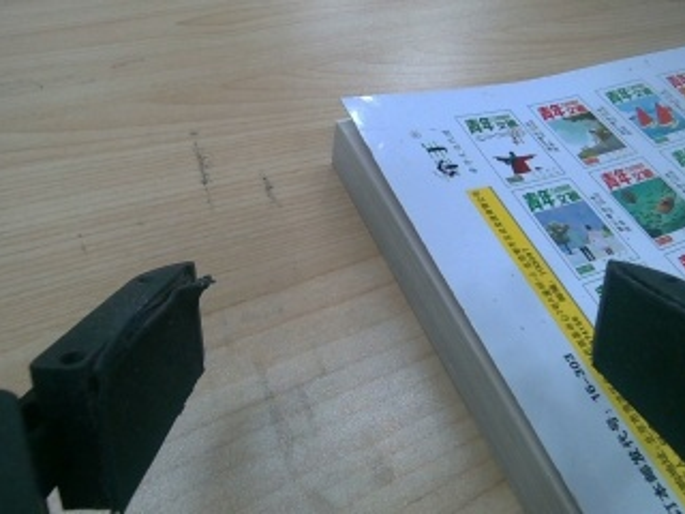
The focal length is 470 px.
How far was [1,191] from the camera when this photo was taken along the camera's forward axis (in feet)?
0.533

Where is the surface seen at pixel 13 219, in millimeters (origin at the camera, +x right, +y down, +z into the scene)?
(-110, -13, 156)

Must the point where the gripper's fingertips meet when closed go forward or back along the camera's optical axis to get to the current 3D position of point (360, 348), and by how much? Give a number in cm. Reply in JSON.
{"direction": "forward", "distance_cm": 2.4}

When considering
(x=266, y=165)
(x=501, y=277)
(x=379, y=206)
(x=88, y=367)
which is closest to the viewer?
(x=88, y=367)

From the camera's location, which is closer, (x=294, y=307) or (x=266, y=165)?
(x=294, y=307)

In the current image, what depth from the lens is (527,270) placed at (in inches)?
5.09

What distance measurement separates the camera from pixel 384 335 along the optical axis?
140 mm

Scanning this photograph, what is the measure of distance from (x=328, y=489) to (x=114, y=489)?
2.53 inches

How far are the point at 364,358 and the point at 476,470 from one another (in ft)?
0.135

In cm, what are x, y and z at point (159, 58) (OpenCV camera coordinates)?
(-8.3, -8.9, 21.0)

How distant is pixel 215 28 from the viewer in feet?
0.739

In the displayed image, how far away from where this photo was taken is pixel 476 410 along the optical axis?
0.124 m

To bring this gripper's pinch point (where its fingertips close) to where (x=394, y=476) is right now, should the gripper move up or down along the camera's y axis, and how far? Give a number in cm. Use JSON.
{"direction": "down", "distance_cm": 4.8}

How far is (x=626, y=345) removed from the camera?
81mm

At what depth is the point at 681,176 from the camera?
6.27 inches

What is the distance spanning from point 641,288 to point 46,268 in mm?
159

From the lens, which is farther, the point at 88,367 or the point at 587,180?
the point at 587,180

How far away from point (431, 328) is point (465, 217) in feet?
0.113

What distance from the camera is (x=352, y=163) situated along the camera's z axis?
0.161 metres

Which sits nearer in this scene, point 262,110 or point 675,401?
point 675,401

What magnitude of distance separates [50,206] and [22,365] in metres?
0.058

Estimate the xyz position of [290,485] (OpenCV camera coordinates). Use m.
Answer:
(-0.013, 0.057, 0.116)

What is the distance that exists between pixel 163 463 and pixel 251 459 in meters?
0.022

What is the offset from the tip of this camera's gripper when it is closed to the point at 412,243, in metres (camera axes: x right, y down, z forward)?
(0.009, -0.012, 0.021)

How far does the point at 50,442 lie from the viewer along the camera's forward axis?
61 mm

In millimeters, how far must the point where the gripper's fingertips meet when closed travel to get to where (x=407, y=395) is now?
36

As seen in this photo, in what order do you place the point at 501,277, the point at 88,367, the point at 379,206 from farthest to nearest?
the point at 379,206 → the point at 501,277 → the point at 88,367
